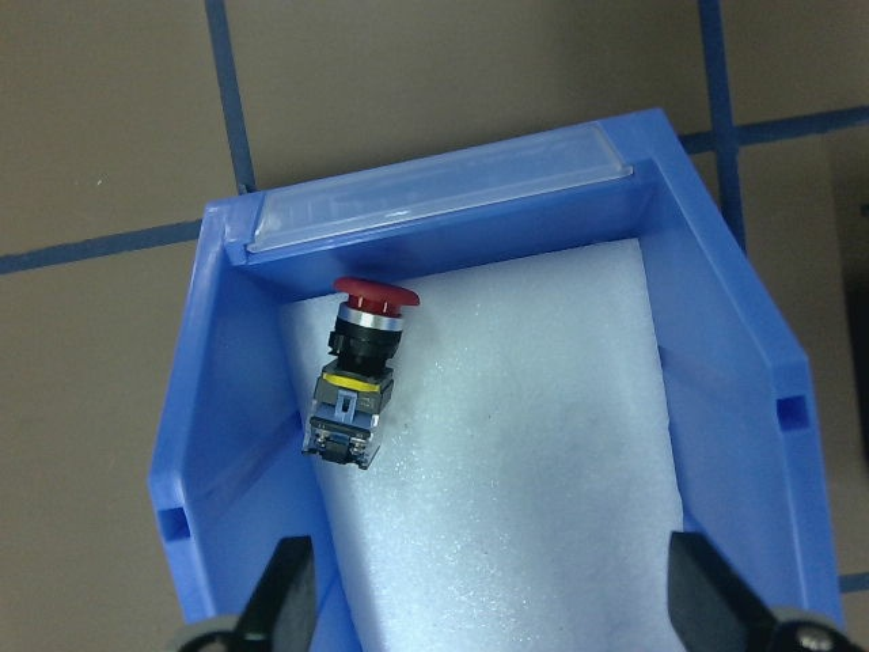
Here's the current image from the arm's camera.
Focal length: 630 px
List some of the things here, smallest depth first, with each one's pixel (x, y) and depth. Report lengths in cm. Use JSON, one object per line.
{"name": "blue plastic bin", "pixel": [230, 477], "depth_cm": 23.1}
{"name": "red emergency stop button", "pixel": [375, 298], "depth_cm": 26.2}
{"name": "white foam sheet", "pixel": [519, 492], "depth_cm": 30.0}

